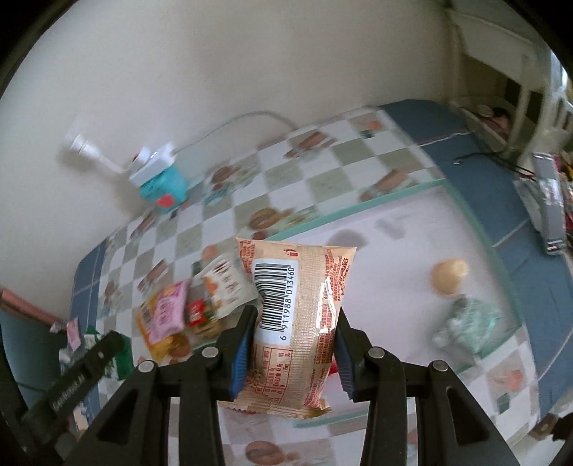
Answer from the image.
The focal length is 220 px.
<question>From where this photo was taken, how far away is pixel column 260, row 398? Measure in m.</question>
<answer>0.093 m</answer>
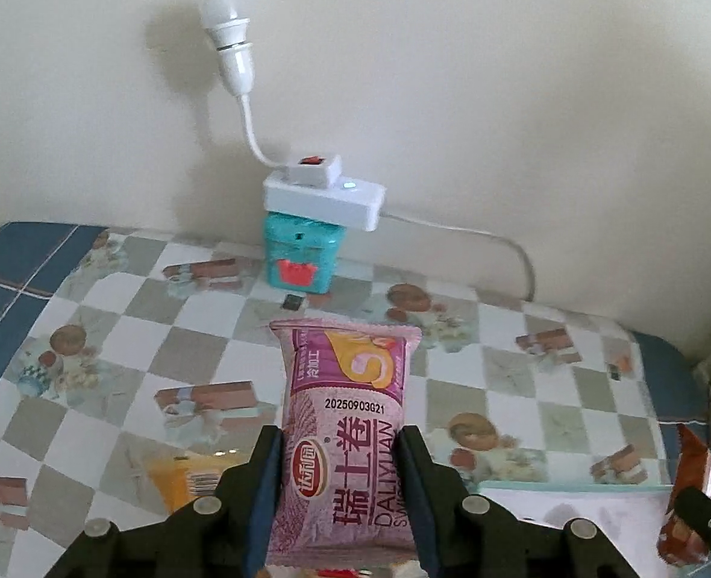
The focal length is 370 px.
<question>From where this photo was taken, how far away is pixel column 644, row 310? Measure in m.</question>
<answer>0.464 m</answer>
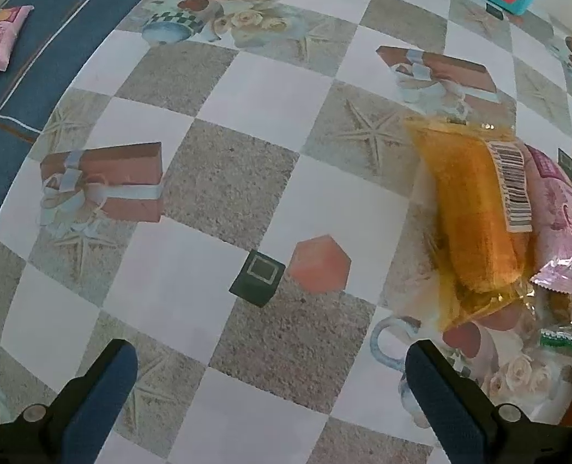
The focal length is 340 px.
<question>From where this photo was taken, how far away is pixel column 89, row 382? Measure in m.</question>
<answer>0.072 m</answer>
